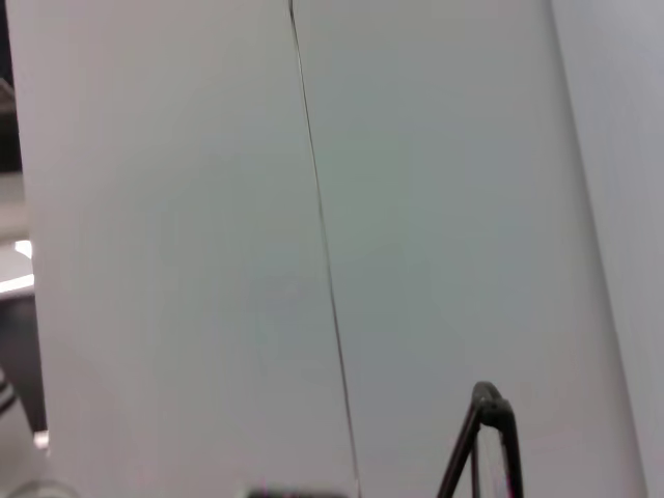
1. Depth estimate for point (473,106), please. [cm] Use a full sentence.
Looking through the camera, point (473,106) is about 95.6 centimetres away.
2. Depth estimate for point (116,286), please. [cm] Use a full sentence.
Looking through the camera, point (116,286) is about 87.7 centimetres away.
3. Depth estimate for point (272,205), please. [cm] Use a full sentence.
Looking through the camera, point (272,205) is about 91.2 centimetres away.
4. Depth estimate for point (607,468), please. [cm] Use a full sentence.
Looking through the camera, point (607,468) is about 89.4 centimetres away.
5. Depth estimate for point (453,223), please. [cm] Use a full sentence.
Looking through the camera, point (453,223) is about 93.3 centimetres away.
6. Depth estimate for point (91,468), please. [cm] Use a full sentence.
Looking through the camera, point (91,468) is about 84.4 centimetres away.
